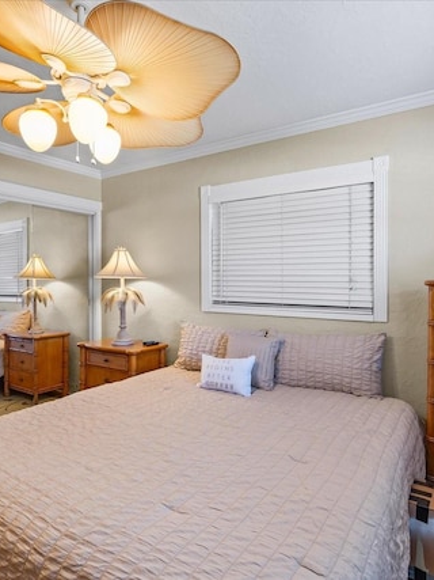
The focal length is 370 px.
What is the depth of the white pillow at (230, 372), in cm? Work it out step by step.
Endpoints: (200, 375), (252, 375)
True size ≈ 32.2 cm
Size in the image = 252 − 200 = 52 px
Distance from the camera = focal length × true size / size in the image = 370 × 32.2 / 52 = 229.1 cm
